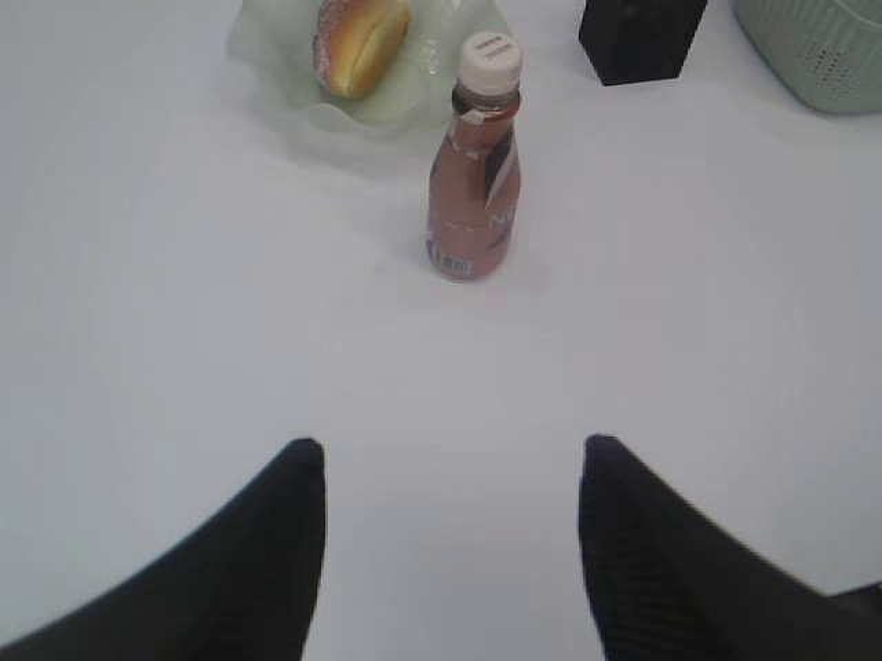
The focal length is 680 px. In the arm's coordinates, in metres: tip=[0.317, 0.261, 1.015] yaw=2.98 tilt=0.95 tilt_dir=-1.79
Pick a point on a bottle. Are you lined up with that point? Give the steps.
Bottle: at (476, 171)
Spot straight below the gripper: (406, 658)
Error right in the image ≈ 0.027 m
Error up in the image ≈ 0.230 m
Image right, in the arm's axes = (cos(yaw), sin(yaw)) = (cos(2.98), sin(2.98)) = (-0.987, 0.161)
Image up, in the arm's axes = (-sin(yaw), cos(yaw)) = (-0.161, -0.987)
Move = error right × image right + error up × image up = 0.027 × (-0.987, 0.161) + 0.230 × (-0.161, -0.987) = (-0.064, -0.223) m
Target = tip + move = (0.317, 0.261) + (-0.064, -0.223) = (0.253, 0.038) m
Distance to move = √((-0.064)² + (-0.223)²) = 0.232 m
Lined up (within 0.02 m)? 0.232 ≥ 0.02, so no
